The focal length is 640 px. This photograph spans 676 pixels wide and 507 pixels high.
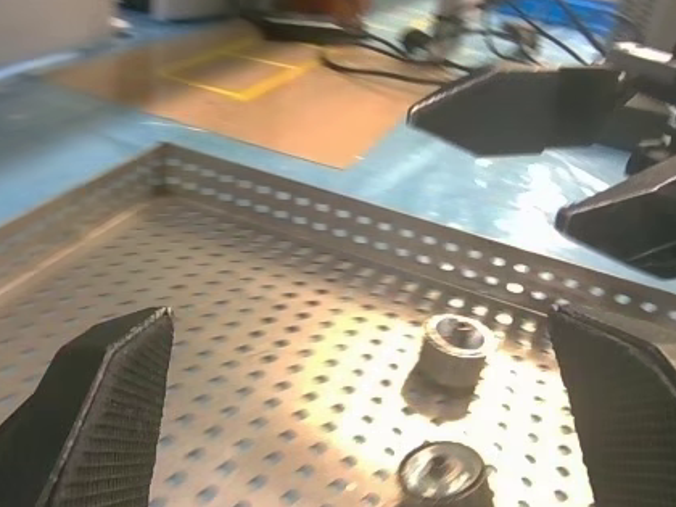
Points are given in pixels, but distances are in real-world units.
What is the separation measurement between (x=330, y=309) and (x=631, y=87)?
199 millimetres

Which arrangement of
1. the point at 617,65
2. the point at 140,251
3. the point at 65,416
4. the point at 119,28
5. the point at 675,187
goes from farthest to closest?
the point at 119,28
the point at 140,251
the point at 617,65
the point at 675,187
the point at 65,416

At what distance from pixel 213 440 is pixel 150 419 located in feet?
0.606

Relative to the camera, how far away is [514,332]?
0.368 meters

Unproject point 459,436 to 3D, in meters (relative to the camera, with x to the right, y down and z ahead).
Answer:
(0.055, 0.085, 0.291)

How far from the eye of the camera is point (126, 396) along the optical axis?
0.261ft

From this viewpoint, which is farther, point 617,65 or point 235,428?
point 235,428

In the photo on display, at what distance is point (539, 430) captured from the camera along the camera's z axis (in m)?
0.304

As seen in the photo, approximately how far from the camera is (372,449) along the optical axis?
10.83 inches

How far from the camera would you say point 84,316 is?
319mm

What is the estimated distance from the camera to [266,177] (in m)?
0.419

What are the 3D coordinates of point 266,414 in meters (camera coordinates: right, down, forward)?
(-0.033, 0.073, 0.282)

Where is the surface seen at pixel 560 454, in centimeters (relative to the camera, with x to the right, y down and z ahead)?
(10.2, 9.3, 29.2)

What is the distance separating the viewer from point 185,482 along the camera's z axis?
24.3 cm

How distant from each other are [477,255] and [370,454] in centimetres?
16.3

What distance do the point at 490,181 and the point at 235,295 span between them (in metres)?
0.295

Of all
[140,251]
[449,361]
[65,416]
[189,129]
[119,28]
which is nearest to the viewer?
[65,416]

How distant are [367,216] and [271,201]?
0.220 ft

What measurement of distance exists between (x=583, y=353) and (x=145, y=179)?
14.85 inches

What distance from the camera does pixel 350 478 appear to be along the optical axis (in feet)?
0.850

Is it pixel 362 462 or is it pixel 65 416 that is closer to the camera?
pixel 65 416

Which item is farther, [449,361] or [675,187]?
[449,361]

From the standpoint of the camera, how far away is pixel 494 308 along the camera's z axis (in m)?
0.385
